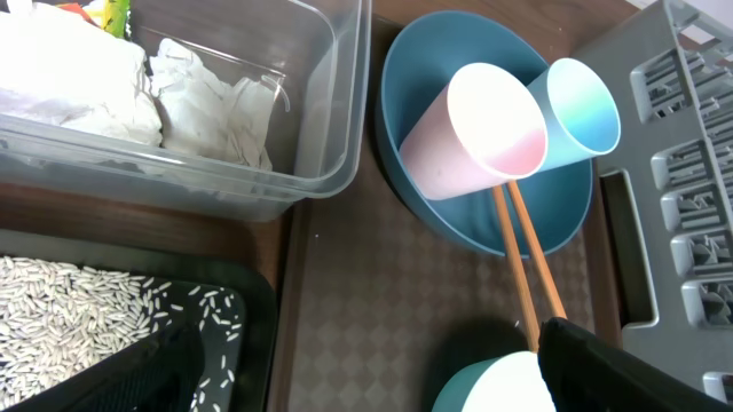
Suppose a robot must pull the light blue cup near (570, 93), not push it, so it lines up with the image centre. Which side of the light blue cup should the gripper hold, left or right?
left
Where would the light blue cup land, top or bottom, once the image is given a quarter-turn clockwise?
bottom
